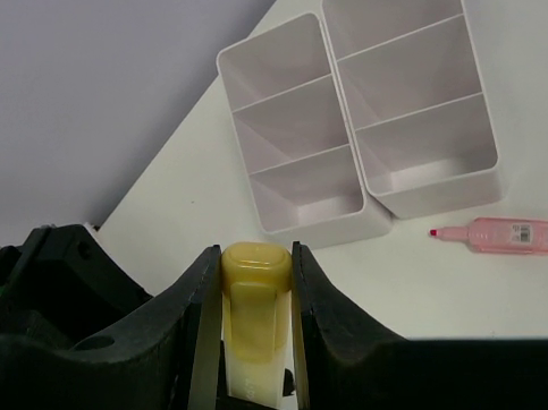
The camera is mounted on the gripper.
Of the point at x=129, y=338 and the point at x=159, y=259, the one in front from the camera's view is the point at x=129, y=338.
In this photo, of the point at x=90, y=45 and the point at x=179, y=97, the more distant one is the point at x=179, y=97.
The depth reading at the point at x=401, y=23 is 36 centimetres.
